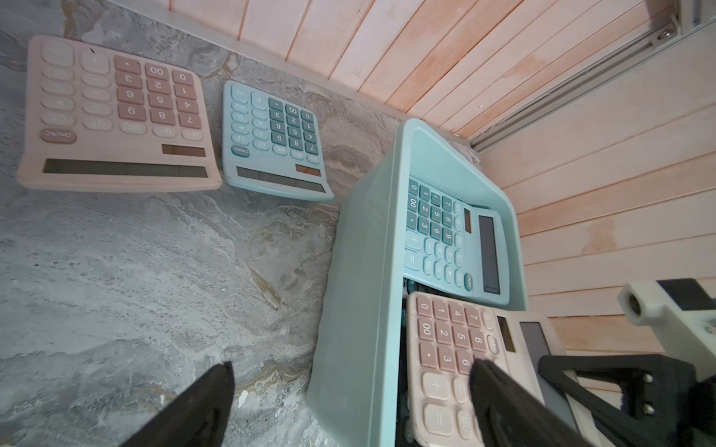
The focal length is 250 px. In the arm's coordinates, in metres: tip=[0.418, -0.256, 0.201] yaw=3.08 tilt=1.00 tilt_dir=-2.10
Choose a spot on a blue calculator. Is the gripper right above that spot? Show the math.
Blue calculator: pixel (272, 151)
Where the gripper would land: (238, 350)
Error right in the picture ≈ -0.001 m
Error up in the picture ≈ 0.191 m
Picture right, in the arm's axes = (cos(yaw), sin(yaw)) = (cos(3.08), sin(3.08)) = (-0.998, 0.062)
Picture up, in the arm's axes = (-sin(yaw), cos(yaw)) = (-0.062, -0.998)
Move = error right × picture right + error up × picture up = -0.001 × (-0.998, 0.062) + 0.191 × (-0.062, -0.998) = (-0.011, -0.191) m
New position = tip + move = (0.418, -0.256) + (-0.011, -0.191) = (0.407, -0.447) m
Distance to move = √((-0.011)² + (-0.191)²) = 0.191 m
Lined up (within 0.02 m)? 0.191 ≥ 0.02, so no
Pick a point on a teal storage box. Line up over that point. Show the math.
Teal storage box: pixel (351, 396)
Where the gripper would land: (238, 350)
Error right in the picture ≈ 0.060 m
Error up in the picture ≈ -0.027 m
Picture right, in the arm's axes = (cos(yaw), sin(yaw)) = (cos(3.08), sin(3.08)) = (-0.998, 0.062)
Picture up, in the arm's axes = (-sin(yaw), cos(yaw)) = (-0.062, -0.998)
Move = error right × picture right + error up × picture up = 0.060 × (-0.998, 0.062) + (-0.027) × (-0.062, -0.998) = (-0.058, 0.031) m
New position = tip + move = (0.418, -0.256) + (-0.058, 0.031) = (0.360, -0.225) m
Distance to move = √((-0.058)² + 0.031²) = 0.066 m
Lined up before the move (within 0.02 m)? 0.066 ≥ 0.02, so no
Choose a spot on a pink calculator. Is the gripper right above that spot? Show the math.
Pink calculator: pixel (118, 124)
Where the gripper would land: (238, 350)
Error right in the picture ≈ -0.125 m
Error up in the picture ≈ 0.165 m
Picture right, in the arm's axes = (cos(yaw), sin(yaw)) = (cos(3.08), sin(3.08)) = (-0.998, 0.062)
Picture up, in the arm's axes = (-sin(yaw), cos(yaw)) = (-0.062, -0.998)
Move = error right × picture right + error up × picture up = -0.125 × (-0.998, 0.062) + 0.165 × (-0.062, -0.998) = (0.115, -0.172) m
New position = tip + move = (0.418, -0.256) + (0.115, -0.172) = (0.533, -0.428) m
Distance to move = √(0.115² + (-0.172)²) = 0.207 m
Lined up (within 0.02 m)? 0.207 ≥ 0.02, so no
